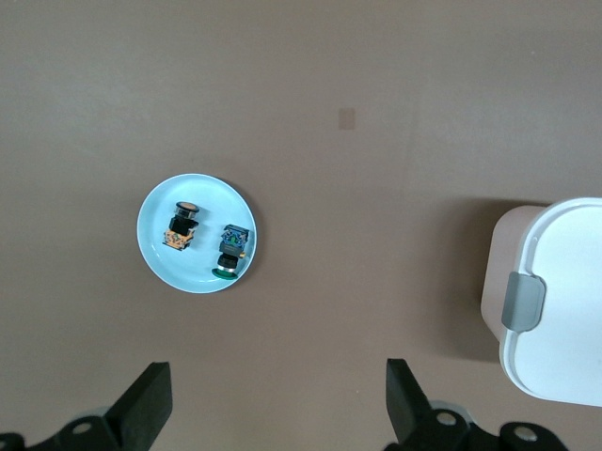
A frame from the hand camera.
Query: To remove the orange switch at pixel column 181, row 228 from the shot by discarding one half, right or left, which half goes?
Result: left
Query: Would turning the camera right reduce the error in centring the orange switch at pixel column 181, row 228?
Result: no
